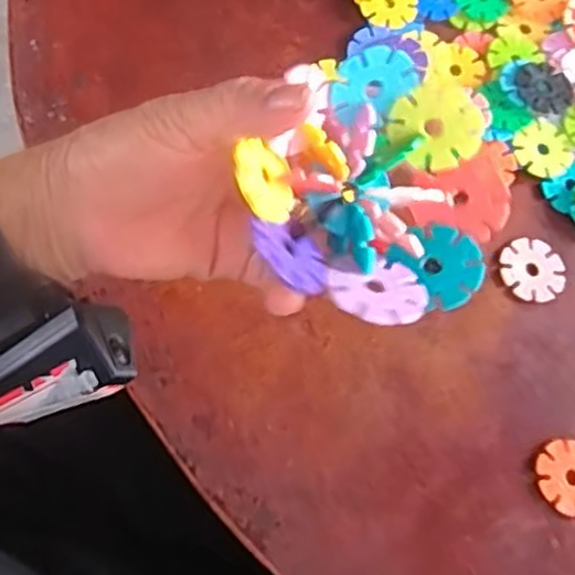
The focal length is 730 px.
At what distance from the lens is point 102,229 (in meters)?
0.267

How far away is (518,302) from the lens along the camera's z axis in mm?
408

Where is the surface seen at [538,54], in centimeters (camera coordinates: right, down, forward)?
(13.9, -13.2, 42.9)

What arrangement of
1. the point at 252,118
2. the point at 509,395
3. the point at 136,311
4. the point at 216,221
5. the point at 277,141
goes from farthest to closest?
the point at 509,395
the point at 136,311
the point at 216,221
the point at 277,141
the point at 252,118

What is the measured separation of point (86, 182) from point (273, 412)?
0.526ft

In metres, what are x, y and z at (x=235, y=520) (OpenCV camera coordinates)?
(-0.026, 0.102, 0.358)

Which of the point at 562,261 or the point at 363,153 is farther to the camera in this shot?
the point at 562,261

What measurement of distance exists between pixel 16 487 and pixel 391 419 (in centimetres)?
19.7

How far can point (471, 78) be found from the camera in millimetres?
420

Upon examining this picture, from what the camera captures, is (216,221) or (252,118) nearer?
(252,118)

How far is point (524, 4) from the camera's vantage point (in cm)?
43.5

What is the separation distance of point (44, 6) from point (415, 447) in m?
0.298

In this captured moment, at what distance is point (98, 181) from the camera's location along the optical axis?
0.256 meters

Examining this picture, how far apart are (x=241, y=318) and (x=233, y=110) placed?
0.160 metres

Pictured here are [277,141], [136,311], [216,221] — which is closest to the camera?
[277,141]

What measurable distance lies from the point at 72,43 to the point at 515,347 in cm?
27.8

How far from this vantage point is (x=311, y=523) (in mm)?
366

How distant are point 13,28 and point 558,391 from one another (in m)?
0.336

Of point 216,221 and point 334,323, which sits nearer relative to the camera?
point 216,221

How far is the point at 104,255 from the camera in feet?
0.900

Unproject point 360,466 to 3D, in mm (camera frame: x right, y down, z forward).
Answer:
(30, 79, 377)

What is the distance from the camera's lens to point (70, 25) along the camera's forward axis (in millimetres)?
379

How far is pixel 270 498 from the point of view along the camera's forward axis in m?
0.363
